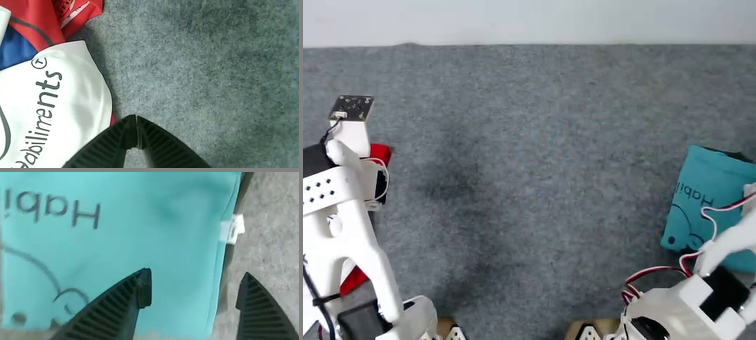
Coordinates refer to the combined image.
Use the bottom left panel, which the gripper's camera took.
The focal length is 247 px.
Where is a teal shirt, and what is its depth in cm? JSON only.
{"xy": [124, 207], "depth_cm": 16.3}
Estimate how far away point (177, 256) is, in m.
0.173
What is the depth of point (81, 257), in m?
0.166
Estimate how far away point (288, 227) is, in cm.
22.1
